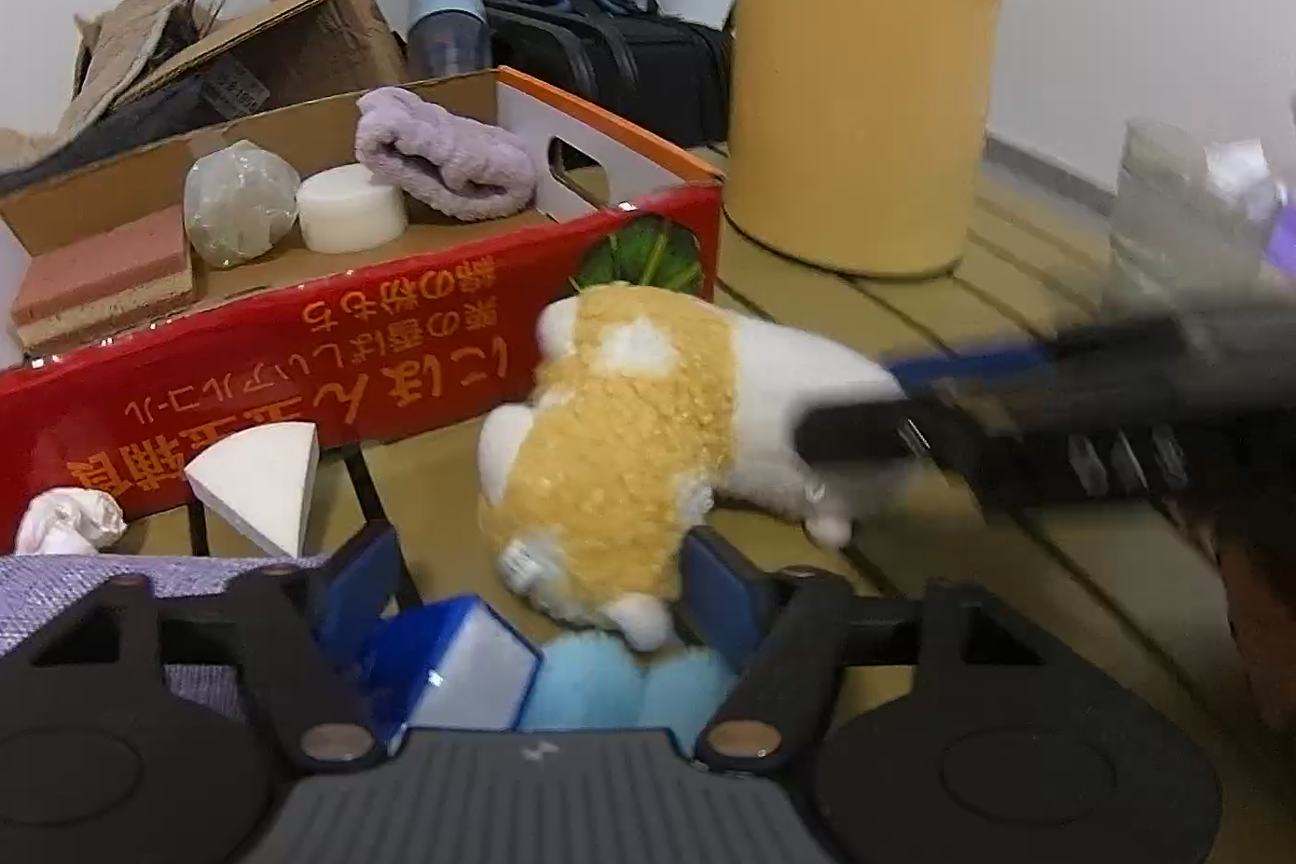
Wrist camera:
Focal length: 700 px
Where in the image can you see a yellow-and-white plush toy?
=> [644, 432]
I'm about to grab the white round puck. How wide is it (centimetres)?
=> 5.6 cm
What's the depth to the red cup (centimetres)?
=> Not in this picture
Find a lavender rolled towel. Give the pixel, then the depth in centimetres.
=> [448, 162], 34.2 cm
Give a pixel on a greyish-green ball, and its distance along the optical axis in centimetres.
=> [241, 199], 32.4 cm
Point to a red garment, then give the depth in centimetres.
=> Not found
